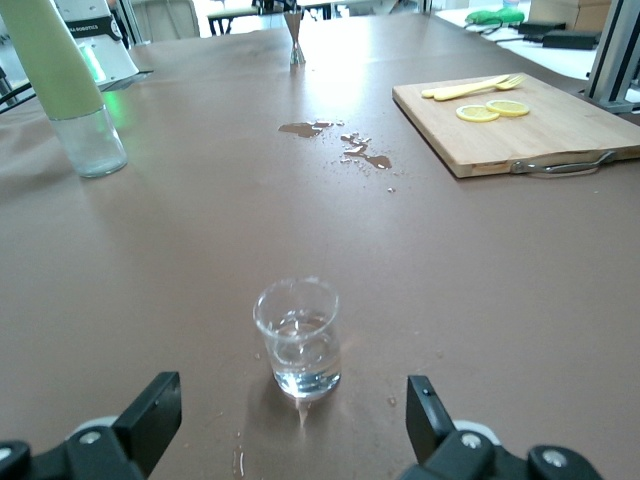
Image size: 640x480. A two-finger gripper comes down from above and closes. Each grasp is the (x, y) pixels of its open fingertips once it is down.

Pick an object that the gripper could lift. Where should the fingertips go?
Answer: [[246, 338], [354, 329]]

